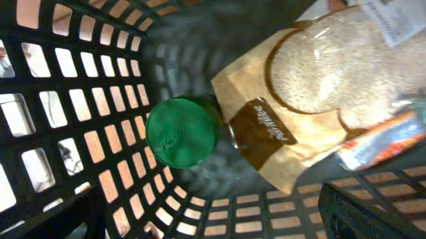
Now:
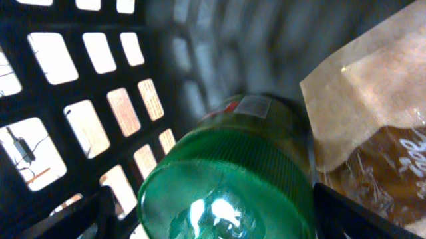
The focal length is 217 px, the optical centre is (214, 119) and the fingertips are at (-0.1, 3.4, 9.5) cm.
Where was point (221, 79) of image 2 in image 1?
[180, 86]
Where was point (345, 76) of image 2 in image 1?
[229, 79]
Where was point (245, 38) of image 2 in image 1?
[192, 66]
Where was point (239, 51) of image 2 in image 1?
[189, 72]
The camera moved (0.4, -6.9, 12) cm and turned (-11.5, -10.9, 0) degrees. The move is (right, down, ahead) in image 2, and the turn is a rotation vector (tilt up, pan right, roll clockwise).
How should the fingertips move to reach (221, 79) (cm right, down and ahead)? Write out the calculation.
In image 1: (180, 86)
Lens distortion: small
Without the rotation = (180, 86) rotated by (11.5, 10.9, 0) degrees = (221, 40)
Shift in y = 40 - 79 = -39 px
Pixels from centre = 40 - 119 = -79 px
Depth = (focal length * move down - pixels from centre * move ahead) / shift = (217 * (-6.9) - (-79) * 12) / (-39) = (-1497.3 - (-948)) / (-39) = -549.3 / (-39) = 14.1 cm
Right of the camera = (x - centre x) * depth / focal length = (221 - 214) * 14.1 / 217 = 0.5 cm
Down from the camera = (y - centre y) * depth / focal length = (79 - 119) * 14.1 / 217 = -2.6 cm
From the fingertips = (right, down, depth) - fingertips = (0.5, -2.6, 14.1) - (-0.1, 3.4, 9.5) = (0.6, -6.0, 4.6) cm
If I closed now, would that point be between the fingertips? no
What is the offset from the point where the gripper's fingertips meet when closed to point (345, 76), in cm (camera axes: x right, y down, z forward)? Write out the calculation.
In image 1: (229, 79)
Lens distortion: small
Without the rotation = (229, 79) rotated by (11.5, 10.9, 0) degrees = (274, 29)
Shift in x = 274 - 345 = -71 px
Pixels from centre = 274 - 214 = 60 px
Depth = (focal length * move right - pixels from centre * move ahead) / shift = (217 * 0.4 - 60 * 12) / (-71) = (86.8 - 720) / (-71) = -633.2 / (-71) = 8.9 cm
Right of the camera = (x - centre x) * depth / focal length = (345 - 214) * 8.9 / 217 = 5.4 cm
Down from the camera = (y - centre y) * depth / focal length = (76 - 119) * 8.9 / 217 = -1.8 cm
From the fingertips = (right, down, depth) - fingertips = (5.4, -1.8, 8.9) - (-0.1, 3.4, 9.5) = (5.5, -5.2, -0.6) cm
If I closed now, would that point be between the fingertips? no
